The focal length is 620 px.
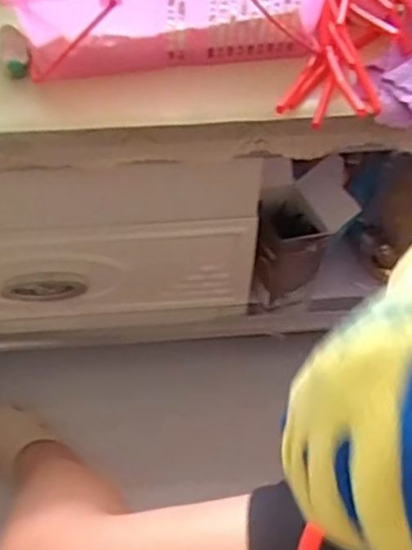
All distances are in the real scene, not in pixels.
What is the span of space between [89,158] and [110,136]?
1.76 inches

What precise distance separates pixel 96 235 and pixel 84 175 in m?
0.107

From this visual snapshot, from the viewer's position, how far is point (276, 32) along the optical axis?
25.20 inches

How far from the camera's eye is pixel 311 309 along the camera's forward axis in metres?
0.916

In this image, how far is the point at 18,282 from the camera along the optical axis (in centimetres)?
80.7

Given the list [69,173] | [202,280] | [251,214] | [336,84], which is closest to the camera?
[336,84]

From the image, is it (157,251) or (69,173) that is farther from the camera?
(157,251)

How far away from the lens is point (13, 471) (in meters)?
0.830

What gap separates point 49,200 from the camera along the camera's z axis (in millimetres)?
704

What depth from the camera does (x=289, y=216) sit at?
35.26 inches

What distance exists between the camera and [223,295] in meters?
0.871

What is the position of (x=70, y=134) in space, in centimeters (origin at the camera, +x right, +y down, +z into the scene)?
(-13.1, -13.4, 60.5)

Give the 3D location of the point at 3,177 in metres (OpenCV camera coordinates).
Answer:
(-0.214, -0.101, 0.660)

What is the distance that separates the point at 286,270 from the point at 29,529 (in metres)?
0.512

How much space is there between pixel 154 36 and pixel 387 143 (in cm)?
26.2

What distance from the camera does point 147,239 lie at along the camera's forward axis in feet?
2.555

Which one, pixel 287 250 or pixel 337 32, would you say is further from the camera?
pixel 287 250

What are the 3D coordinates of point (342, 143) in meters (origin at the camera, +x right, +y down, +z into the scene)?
(0.140, -0.134, 0.659)

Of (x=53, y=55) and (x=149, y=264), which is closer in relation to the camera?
(x=53, y=55)

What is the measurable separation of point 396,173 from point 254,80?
351 millimetres

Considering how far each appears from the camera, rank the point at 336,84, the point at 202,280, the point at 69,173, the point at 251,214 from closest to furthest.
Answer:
the point at 336,84 < the point at 69,173 < the point at 251,214 < the point at 202,280

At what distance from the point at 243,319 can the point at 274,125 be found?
0.352 metres

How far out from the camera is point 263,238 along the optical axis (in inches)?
32.89
